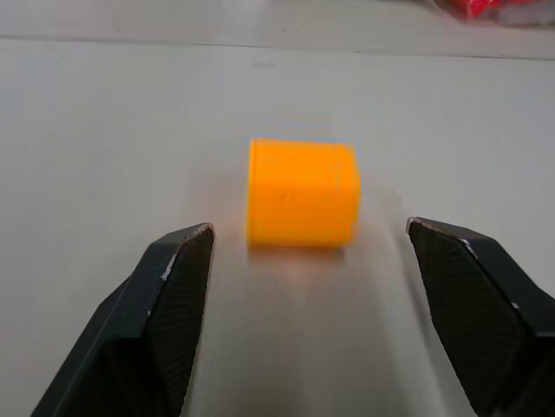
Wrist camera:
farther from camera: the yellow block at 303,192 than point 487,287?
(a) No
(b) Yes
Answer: b
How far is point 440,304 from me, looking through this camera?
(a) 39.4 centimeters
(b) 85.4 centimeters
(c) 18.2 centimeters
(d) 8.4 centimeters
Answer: d
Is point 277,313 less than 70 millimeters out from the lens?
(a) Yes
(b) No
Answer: b
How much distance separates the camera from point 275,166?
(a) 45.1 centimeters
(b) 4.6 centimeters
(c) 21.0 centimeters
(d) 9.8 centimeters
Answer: d
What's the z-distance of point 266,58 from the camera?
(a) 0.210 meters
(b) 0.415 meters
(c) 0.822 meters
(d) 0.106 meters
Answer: a
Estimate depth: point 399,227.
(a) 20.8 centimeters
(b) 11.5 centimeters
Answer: b
